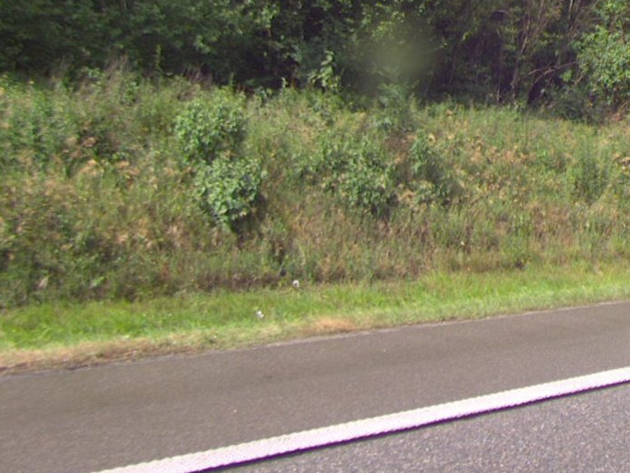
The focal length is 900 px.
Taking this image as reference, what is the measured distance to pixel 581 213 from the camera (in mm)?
15654

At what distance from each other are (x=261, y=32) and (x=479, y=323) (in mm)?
11290

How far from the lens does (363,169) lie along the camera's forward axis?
13767mm

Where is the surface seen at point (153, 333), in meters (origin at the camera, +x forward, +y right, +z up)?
(8.65, -1.41, -0.84)

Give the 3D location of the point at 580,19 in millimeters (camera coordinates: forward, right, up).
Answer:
(25999, 7986, 6318)

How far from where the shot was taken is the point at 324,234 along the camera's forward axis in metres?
12.9

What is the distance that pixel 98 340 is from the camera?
9272 millimetres

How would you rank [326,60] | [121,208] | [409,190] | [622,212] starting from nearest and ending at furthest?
[121,208] → [409,190] → [622,212] → [326,60]

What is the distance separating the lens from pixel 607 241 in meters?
15.6

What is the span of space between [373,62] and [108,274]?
9201mm

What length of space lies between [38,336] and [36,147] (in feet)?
11.9

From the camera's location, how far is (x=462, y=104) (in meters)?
19.6

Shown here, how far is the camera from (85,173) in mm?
12320

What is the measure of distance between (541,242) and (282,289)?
206 inches

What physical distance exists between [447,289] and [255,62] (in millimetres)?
8498

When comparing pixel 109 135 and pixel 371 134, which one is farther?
pixel 371 134

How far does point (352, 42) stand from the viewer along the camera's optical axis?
18729mm

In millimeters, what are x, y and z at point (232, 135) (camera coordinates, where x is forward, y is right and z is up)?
(13275, -1131, 1407)

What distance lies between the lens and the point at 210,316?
10.8 metres

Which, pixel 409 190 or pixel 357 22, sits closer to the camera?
pixel 409 190

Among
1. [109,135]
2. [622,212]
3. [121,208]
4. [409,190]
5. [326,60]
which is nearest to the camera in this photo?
[121,208]

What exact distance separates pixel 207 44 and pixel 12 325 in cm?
873

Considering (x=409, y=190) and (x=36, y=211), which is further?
(x=409, y=190)
